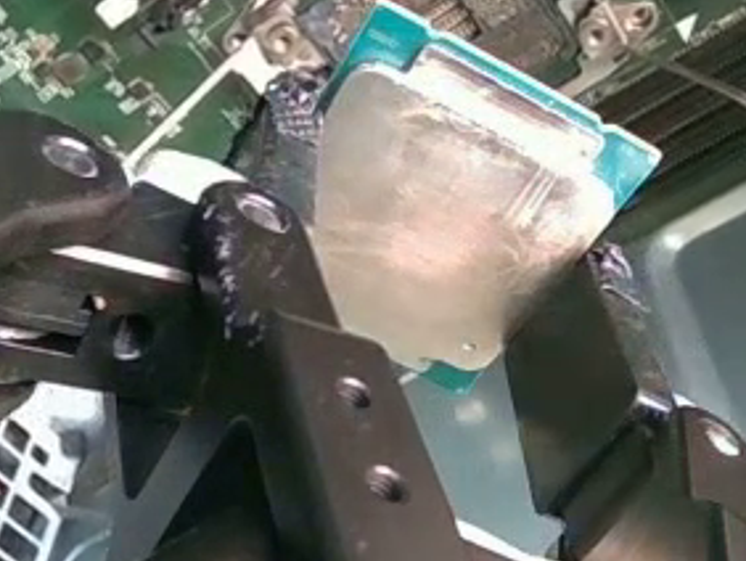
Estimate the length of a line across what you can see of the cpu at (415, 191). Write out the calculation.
True size ≈ 3.9 cm
Opposite edges: (319, 137), (556, 271)
Size in the image = √((556 − 319)² + (271 − 137)²) = 272 px
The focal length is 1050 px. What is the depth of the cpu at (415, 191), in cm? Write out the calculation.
Depth = focal length × true size ÷ size in the image = 1050 × 3.9 ÷ 272 = 15.1 cm
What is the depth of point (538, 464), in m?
0.137
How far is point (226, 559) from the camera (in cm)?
7.4
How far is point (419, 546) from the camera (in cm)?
7.4
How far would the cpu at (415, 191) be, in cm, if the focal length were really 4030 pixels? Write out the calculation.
Depth = focal length × true size ÷ size in the image = 4030 × 3.9 ÷ 272 = 57.8 cm
